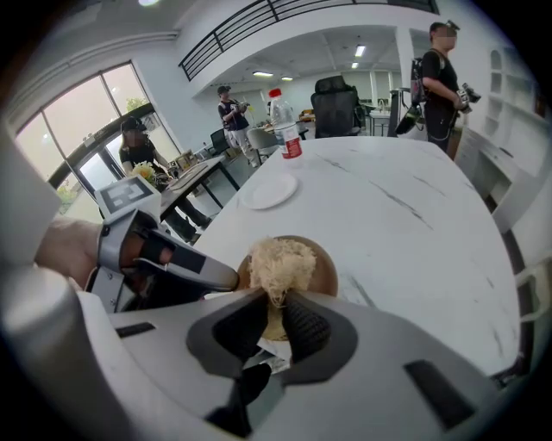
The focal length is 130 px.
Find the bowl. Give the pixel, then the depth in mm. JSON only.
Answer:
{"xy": [329, 265], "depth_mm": 131}

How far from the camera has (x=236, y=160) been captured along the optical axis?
344.9cm

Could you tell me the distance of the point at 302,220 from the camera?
24.2 centimetres

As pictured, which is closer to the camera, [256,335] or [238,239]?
[256,335]

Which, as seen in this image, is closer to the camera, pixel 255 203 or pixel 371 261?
pixel 371 261

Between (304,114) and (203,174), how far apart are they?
637.9 cm

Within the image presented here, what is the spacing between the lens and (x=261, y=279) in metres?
0.103

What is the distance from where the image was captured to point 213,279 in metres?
0.109

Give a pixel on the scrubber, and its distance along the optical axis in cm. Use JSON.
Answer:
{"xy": [280, 257], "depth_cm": 10.6}

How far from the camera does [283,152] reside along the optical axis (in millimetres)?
357

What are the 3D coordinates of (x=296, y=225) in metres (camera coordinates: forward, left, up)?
(0.239, -0.034, -0.003)

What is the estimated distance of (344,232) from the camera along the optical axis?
0.199m

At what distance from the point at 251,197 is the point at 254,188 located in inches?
1.79

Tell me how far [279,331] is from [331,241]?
14.5cm

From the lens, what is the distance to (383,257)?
152 mm

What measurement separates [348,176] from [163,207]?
107.1 cm

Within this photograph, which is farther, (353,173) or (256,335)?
(353,173)

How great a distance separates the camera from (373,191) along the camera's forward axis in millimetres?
233

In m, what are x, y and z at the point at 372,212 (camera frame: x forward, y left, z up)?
(0.205, -0.170, 0.020)
